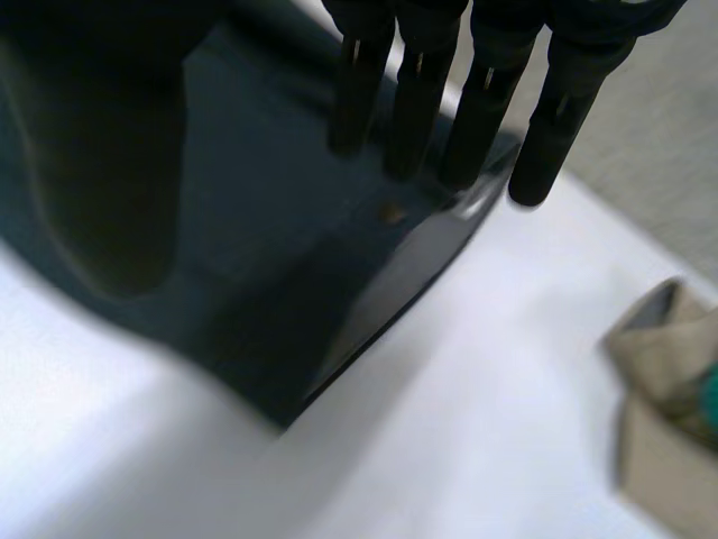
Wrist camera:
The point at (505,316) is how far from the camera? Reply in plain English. Close to 321 mm.
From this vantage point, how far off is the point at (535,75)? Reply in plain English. I'd say 587 mm.
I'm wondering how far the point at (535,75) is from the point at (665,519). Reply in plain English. Just about 529 mm.
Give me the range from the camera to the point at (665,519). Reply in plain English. That's 242 mm.
